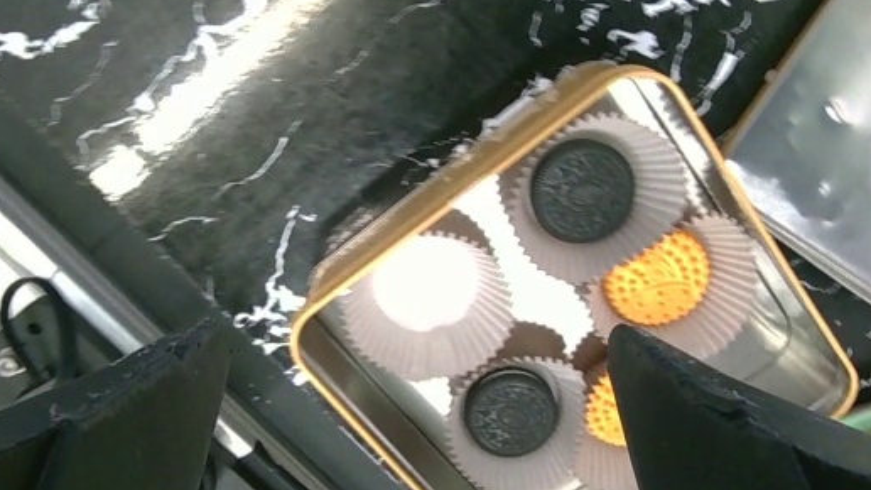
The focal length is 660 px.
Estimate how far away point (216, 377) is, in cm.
14.2
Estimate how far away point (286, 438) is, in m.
0.36
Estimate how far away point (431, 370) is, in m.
0.30
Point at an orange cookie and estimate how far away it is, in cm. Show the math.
Pixel: (657, 286)
Edges: (619, 312), (707, 256)
Size in pixels = √((707 − 619)² + (312 − 256)²) = 104 px
True size ≈ 4.7 cm
Distance = focal length × true size ÷ size in pixels = 660 × 4.7 ÷ 104 = 29.8 cm
